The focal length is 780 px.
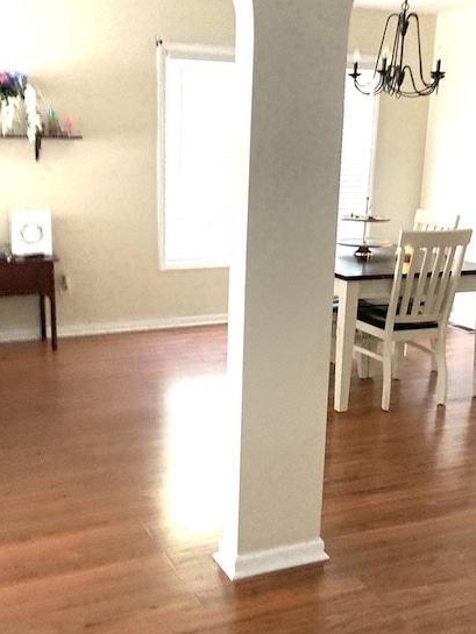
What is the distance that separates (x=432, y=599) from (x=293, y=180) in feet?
4.81

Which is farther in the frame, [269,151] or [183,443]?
[183,443]

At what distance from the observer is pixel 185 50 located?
586 cm

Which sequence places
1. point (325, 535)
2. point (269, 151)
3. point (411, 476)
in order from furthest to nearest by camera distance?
point (411, 476) > point (325, 535) > point (269, 151)

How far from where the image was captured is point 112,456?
3717 millimetres

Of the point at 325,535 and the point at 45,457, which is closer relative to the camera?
the point at 325,535

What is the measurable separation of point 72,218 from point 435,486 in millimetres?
3489

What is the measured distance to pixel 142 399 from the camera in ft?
14.9

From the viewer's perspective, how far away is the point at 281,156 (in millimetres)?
2438

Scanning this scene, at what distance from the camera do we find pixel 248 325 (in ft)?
8.29

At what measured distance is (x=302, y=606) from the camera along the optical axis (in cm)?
253

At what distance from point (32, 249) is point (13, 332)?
2.17 feet

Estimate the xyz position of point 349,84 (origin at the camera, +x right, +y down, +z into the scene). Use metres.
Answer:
(0.93, -1.95, 6.62)

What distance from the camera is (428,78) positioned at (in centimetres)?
664

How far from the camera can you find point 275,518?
107 inches

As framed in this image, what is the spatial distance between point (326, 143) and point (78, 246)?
3.67 metres

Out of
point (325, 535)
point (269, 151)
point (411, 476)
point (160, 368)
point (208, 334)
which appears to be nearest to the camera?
point (269, 151)

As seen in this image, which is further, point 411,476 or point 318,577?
point 411,476

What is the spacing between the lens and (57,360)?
17.4 ft

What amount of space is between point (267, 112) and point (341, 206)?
4.45 m

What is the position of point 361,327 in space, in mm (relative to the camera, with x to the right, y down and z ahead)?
(722, 63, 4573)

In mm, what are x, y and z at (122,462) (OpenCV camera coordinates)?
(-543, 687, 3652)

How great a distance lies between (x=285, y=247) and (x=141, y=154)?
12.0ft
